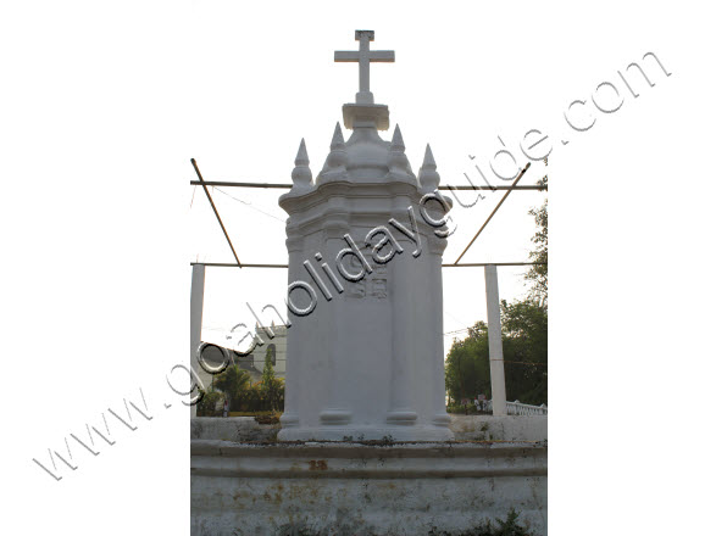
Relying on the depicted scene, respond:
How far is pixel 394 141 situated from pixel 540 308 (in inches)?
713

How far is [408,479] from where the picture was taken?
4.32 metres

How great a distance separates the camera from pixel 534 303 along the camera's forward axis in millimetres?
25268

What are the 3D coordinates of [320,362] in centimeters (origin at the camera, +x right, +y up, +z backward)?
(-38, -96, -612)

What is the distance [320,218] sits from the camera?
6309 millimetres

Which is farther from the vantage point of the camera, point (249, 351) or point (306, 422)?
point (249, 351)

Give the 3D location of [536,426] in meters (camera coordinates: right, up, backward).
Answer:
(2.25, -2.01, -7.58)

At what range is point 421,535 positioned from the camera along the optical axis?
418cm

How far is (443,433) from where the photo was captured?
592 cm

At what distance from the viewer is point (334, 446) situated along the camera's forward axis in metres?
4.34

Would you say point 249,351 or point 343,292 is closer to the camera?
point 343,292

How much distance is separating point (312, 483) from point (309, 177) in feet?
11.6

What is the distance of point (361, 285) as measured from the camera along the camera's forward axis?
6106 millimetres

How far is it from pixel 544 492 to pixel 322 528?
1649 mm

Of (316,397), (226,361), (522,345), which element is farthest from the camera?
(522,345)

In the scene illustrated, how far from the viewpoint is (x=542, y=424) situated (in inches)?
298

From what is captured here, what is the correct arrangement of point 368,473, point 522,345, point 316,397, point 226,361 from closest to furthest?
point 368,473
point 316,397
point 226,361
point 522,345

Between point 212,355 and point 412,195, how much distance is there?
9460mm

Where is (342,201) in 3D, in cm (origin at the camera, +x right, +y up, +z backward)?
(-16, 68, -616)

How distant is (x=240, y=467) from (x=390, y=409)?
1791mm

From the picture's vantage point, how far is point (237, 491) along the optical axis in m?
4.36

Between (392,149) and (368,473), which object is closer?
(368,473)

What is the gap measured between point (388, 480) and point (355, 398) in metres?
1.59
